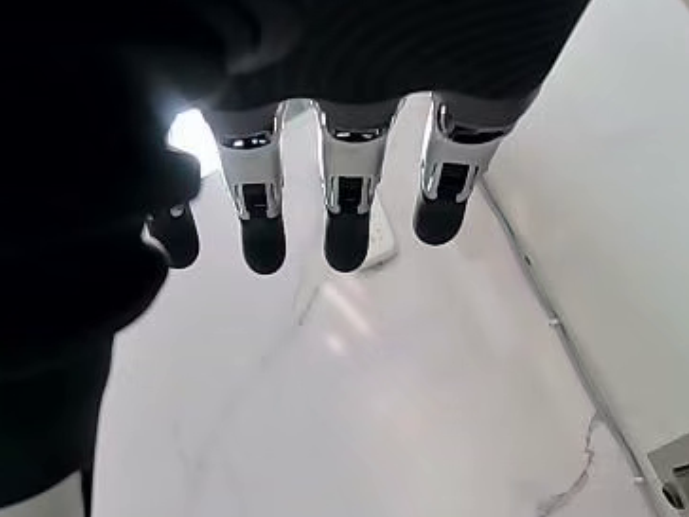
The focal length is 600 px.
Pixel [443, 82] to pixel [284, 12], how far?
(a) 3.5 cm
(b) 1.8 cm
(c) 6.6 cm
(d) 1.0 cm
(a) 3.5 cm
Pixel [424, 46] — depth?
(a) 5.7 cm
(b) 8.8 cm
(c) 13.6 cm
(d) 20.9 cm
(b) 8.8 cm
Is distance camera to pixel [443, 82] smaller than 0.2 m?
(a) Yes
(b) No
(a) Yes
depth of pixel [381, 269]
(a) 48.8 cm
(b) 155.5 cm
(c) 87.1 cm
(c) 87.1 cm
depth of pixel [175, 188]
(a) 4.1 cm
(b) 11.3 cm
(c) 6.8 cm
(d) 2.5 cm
(c) 6.8 cm
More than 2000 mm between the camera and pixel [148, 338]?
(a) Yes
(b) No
(b) No
